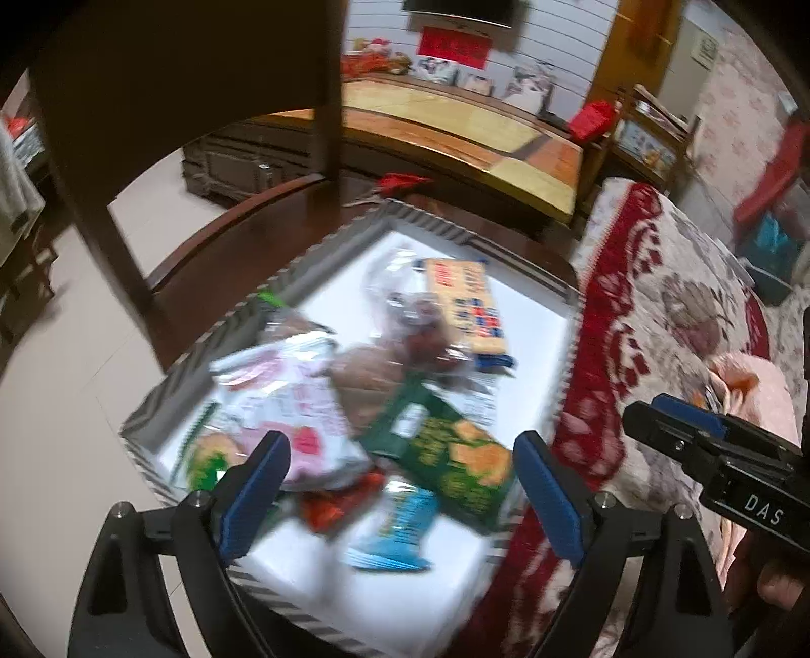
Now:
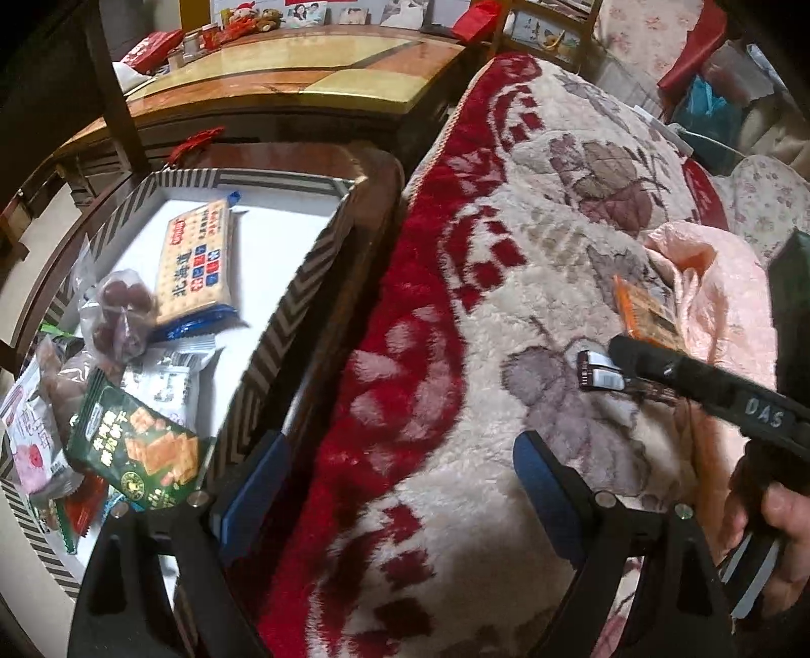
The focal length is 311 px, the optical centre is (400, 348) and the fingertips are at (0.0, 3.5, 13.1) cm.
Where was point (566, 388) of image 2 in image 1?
[665, 458]
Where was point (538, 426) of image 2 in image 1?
[655, 476]
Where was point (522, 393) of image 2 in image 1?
[646, 455]
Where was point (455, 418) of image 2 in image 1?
[621, 464]
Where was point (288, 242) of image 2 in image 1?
[528, 321]
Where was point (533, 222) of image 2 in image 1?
[651, 343]
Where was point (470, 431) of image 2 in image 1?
[625, 471]
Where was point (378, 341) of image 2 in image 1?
[574, 408]
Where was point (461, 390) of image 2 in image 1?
[622, 447]
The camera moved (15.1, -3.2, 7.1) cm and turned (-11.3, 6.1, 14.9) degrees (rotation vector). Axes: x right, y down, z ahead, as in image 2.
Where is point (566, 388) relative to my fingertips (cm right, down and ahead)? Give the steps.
Match in image 1: (665, 458)
Lens distortion: too large to triangulate
Depth by eye ≈ 18.8 cm
Right of the camera ≈ 11.2 cm
Down from the camera ≈ 2.6 cm
From the fingertips = (right, down, depth) − fingertips = (11.2, 2.6, 18.8) − (0.0, 3.5, 13.1) = (11.2, -0.9, 5.7) cm
Between the fingers? no
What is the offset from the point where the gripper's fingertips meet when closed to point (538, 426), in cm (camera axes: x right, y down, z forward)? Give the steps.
Match in image 1: (655, 476)
Lens distortion: too large to triangulate
Depth by eye ≈ 16.7 cm
Right of the camera ≈ 8.1 cm
Down from the camera ≈ 4.6 cm
From the fingertips = (right, down, depth) − fingertips = (8.1, 4.6, 16.7) − (0.0, 3.5, 13.1) = (8.1, 1.1, 3.6) cm
Between the fingers? no
